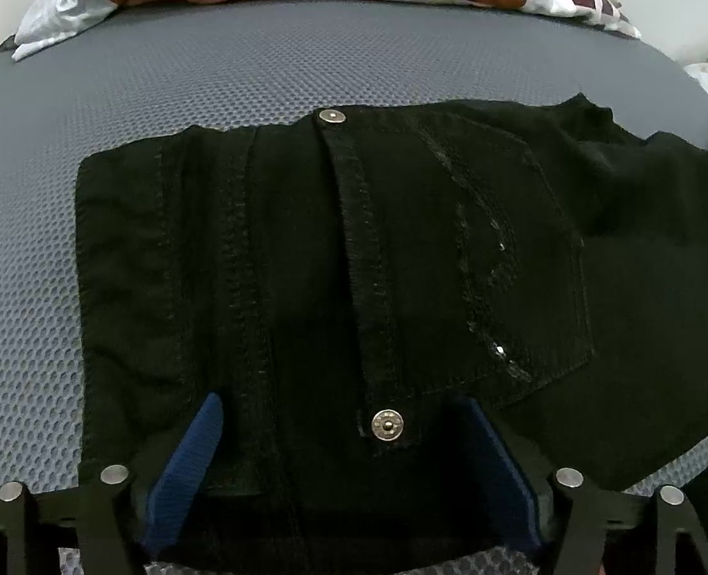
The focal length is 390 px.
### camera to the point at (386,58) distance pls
Approx. 272 mm.

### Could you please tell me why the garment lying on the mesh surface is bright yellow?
It isn't yellow; it's black or very dark.

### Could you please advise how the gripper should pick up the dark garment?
Pinch a fabric fold gently, avoiding the metal studs.

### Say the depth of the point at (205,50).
Approx. 266 mm.

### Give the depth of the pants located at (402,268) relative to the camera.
Approx. 129 mm.

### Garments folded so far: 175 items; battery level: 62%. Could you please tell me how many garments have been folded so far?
175 items

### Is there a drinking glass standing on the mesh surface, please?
No, there isn't.

